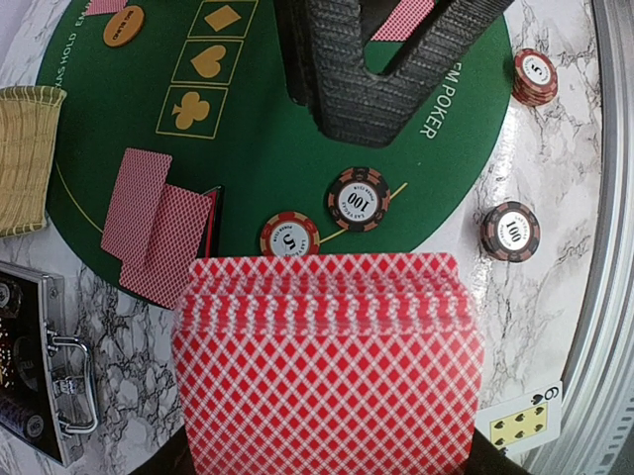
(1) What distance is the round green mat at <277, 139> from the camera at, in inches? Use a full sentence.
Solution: The round green mat at <277, 139> appears at a camera distance of 9.1in.
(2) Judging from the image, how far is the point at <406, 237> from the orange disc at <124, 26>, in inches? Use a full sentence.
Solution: A straight line from the point at <406, 237> to the orange disc at <124, 26> would be 12.9in long.
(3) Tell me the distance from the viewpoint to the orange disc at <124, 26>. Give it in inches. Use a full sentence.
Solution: From the lens, the orange disc at <124, 26> is about 9.4in away.
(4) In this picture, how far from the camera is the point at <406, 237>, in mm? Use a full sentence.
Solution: The distance between the lens and the point at <406, 237> is 225mm.
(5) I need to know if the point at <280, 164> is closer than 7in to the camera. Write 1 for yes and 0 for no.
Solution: 0
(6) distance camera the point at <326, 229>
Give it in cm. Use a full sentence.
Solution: The distance between the lens and the point at <326, 229> is 22.9cm.
